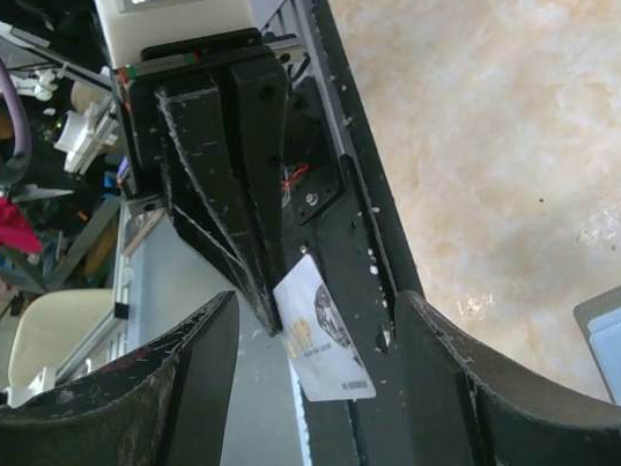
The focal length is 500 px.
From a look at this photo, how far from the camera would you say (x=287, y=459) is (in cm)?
44.6

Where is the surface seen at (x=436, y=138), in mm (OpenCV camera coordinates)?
(109, -82, 428)

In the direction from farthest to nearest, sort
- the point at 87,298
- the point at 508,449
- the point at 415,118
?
the point at 87,298 → the point at 415,118 → the point at 508,449

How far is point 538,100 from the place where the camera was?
36.0 centimetres

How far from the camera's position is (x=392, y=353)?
0.393 m

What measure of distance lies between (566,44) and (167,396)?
0.381 metres

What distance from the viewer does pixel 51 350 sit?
1446 millimetres

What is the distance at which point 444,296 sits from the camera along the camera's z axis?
0.373 meters

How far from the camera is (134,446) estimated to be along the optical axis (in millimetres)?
68

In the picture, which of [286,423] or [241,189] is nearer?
[241,189]

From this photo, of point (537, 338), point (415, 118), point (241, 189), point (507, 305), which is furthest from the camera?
point (415, 118)

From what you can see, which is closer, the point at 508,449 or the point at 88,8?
the point at 508,449

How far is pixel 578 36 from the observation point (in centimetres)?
34.9

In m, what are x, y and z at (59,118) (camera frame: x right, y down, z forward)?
(-0.694, -0.317, 1.404)

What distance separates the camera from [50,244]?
339.4 cm

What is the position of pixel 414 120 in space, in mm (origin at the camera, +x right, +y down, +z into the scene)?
(96, -103, 457)

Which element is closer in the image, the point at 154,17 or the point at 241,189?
the point at 154,17

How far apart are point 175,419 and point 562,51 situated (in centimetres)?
37.7

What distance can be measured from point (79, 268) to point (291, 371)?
3.401 metres

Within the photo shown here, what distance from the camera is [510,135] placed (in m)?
0.369

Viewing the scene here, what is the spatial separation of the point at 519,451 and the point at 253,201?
0.175 metres

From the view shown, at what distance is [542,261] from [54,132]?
1387 mm

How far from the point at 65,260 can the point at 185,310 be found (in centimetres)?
314.1
